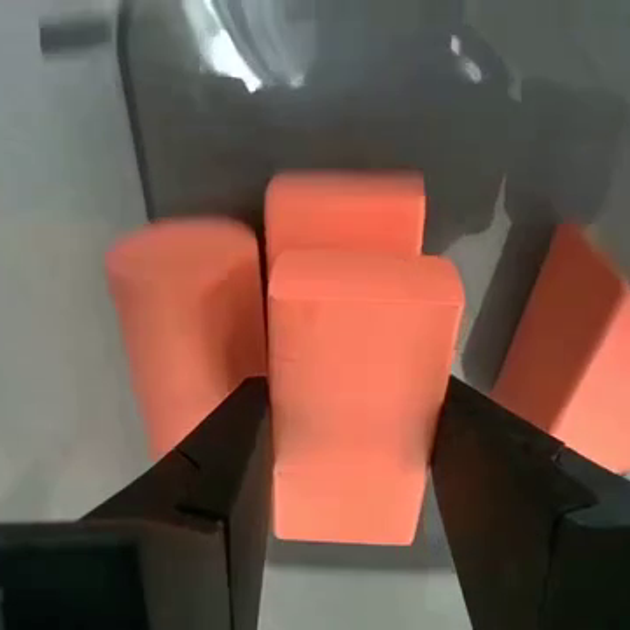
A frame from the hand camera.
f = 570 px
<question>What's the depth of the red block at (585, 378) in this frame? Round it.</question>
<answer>Estimated at 11 cm.</answer>
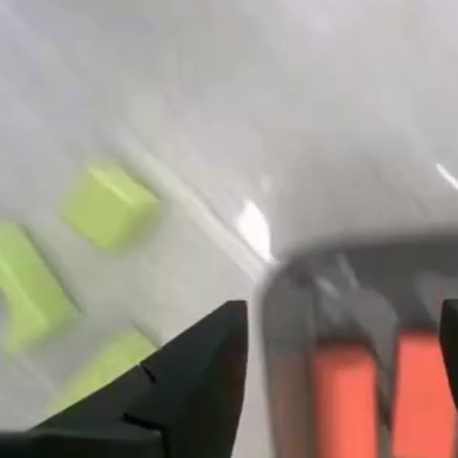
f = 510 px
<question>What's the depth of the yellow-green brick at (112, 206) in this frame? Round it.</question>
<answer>Estimated at 24 cm.</answer>
